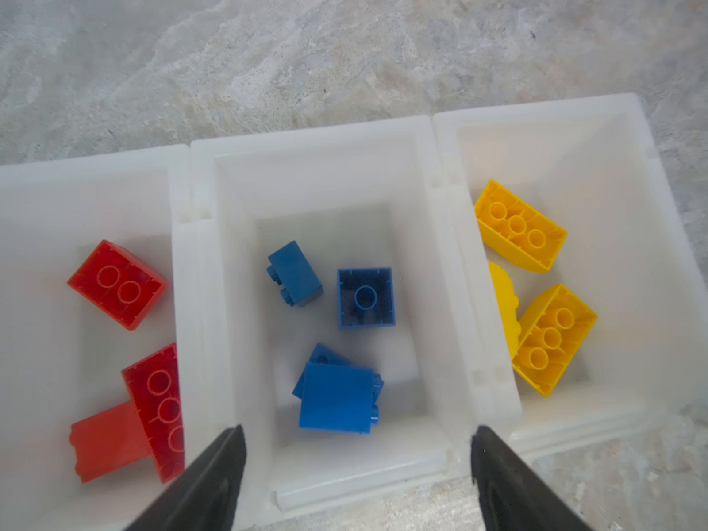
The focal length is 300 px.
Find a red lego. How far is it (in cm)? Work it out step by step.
Pixel: (115, 281)
Endpoints: (86, 259), (151, 308)
Span in the image = sqrt((151 - 86)^2 + (308 - 259)^2) = 81 px
Actual span ≈ 4.9 cm
Depth = focal length * actual span / span in the image = 300 * 4.9 / 81 = 18.1 cm
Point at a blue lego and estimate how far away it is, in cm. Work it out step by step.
Pixel: (289, 270)
Endpoints: (278, 250), (308, 302)
Span in the image = sqrt((308 - 278)^2 + (302 - 250)^2) = 60 px
Actual span ≈ 3.4 cm
Depth = focal length * actual span / span in the image = 300 * 3.4 / 60 = 17.0 cm
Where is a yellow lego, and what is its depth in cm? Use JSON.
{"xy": [519, 233], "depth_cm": 20.3}
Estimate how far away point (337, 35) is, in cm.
25.2
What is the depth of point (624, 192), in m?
0.176
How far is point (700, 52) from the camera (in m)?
0.270
